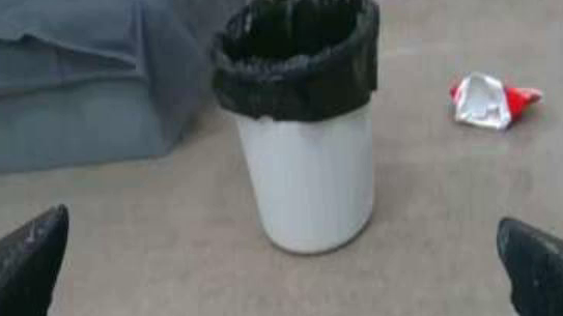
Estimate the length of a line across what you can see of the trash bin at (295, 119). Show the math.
Actual size ≈ 19.9 cm
Endpoints: (235, 118), (370, 122)
Size in pixels = √((370 − 235)² + (122 − 118)²) = 135 px
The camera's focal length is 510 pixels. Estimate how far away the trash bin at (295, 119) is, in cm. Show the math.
Distance from the camera = focal length × actual size / size in pixels = 510 × 19.9 / 135 = 75.2 cm
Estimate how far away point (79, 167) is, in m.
1.316
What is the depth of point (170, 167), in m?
1.178
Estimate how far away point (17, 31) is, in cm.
117.0
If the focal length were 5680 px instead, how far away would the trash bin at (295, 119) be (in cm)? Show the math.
Distance from the camera = focal length × actual size / size in pixels = 5680 × 19.9 / 135 = 837.3 cm
